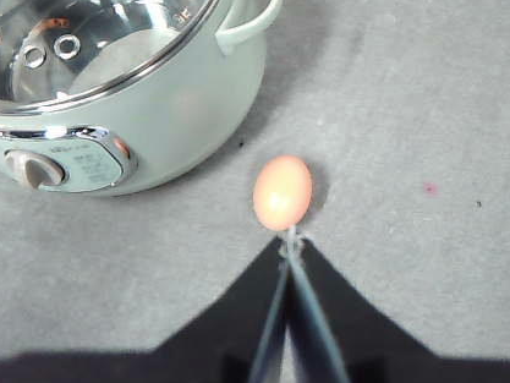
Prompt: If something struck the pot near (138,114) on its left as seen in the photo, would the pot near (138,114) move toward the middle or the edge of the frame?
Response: the middle

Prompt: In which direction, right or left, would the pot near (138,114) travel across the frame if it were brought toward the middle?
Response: right

